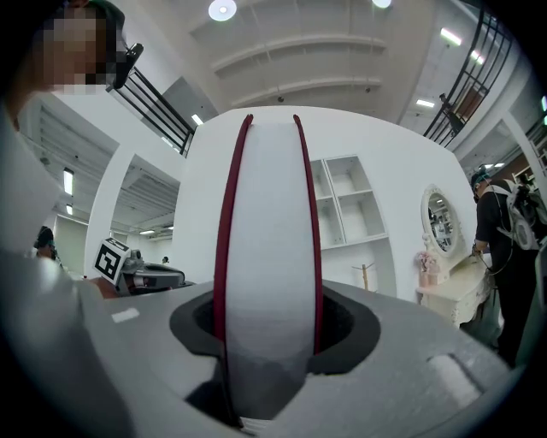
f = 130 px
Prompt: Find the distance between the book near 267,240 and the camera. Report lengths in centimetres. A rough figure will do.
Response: 7 centimetres.

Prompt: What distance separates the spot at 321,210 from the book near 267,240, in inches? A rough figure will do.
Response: 40 inches.

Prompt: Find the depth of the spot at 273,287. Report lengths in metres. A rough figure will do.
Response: 0.06 metres.

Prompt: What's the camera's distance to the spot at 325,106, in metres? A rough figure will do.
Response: 2.65 metres.

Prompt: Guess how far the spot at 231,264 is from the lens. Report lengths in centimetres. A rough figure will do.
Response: 6 centimetres.

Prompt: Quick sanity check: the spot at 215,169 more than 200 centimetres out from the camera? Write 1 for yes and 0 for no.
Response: 0

